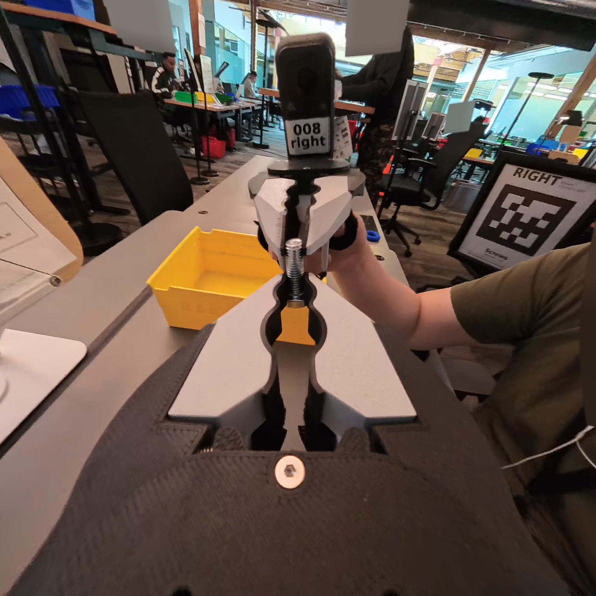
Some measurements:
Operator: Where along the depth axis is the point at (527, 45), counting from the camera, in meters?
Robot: 4.740
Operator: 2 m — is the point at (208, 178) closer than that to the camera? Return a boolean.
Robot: False
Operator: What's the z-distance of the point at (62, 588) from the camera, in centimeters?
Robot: 3.8
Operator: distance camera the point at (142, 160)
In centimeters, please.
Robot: 90.3
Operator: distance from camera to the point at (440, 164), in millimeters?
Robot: 2151
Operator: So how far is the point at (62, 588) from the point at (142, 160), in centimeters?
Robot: 114.8
